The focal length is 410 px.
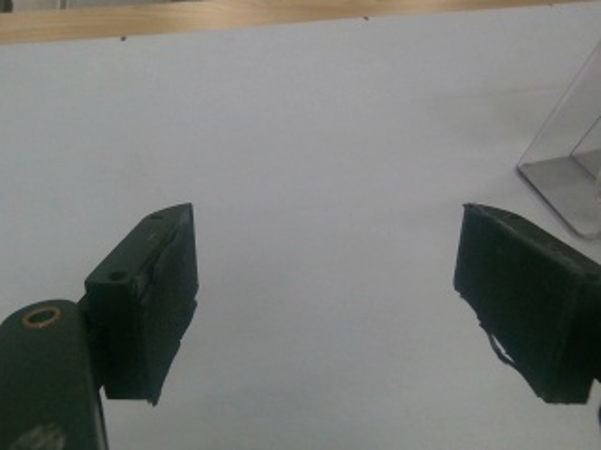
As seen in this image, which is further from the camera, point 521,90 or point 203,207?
point 521,90

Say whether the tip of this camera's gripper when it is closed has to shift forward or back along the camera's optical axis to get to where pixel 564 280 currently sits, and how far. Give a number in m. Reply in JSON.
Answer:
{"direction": "back", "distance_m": 0.038}

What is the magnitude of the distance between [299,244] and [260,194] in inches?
1.49

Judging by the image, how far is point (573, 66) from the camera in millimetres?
340

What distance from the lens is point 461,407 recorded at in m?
0.16

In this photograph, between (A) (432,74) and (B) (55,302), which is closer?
(B) (55,302)

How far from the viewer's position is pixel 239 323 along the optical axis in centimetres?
16.8

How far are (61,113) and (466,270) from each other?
9.58 inches

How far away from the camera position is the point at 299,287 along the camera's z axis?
182 millimetres

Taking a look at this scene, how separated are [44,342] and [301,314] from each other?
0.12 meters

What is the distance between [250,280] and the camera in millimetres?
181

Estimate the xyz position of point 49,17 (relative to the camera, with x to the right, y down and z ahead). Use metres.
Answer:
(-0.222, -0.184, 0.350)

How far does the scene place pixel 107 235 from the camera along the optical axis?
189 millimetres

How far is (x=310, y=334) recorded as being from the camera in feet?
0.55

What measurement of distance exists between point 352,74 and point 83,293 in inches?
9.09

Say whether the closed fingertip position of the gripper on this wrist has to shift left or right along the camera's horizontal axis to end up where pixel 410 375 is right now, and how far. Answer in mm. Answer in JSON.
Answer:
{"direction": "right", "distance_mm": 37}

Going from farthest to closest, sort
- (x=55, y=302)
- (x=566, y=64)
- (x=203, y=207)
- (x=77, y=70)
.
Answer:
(x=566, y=64)
(x=77, y=70)
(x=203, y=207)
(x=55, y=302)

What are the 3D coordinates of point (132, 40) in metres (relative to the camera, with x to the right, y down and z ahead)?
(-0.126, -0.139, 0.299)

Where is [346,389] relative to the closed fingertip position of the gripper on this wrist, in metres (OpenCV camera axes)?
(0.012, 0.061, 0.044)

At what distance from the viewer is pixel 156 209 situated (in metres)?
0.20

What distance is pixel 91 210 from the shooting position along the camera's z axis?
197 millimetres

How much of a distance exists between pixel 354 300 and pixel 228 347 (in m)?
0.06

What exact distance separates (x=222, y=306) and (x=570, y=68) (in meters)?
0.34

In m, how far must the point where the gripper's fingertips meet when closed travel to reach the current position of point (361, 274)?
0.08

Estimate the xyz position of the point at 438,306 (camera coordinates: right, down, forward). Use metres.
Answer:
(0.061, 0.036, 0.182)

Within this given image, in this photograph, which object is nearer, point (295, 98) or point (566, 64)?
point (295, 98)

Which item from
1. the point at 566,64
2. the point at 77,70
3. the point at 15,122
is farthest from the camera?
the point at 566,64
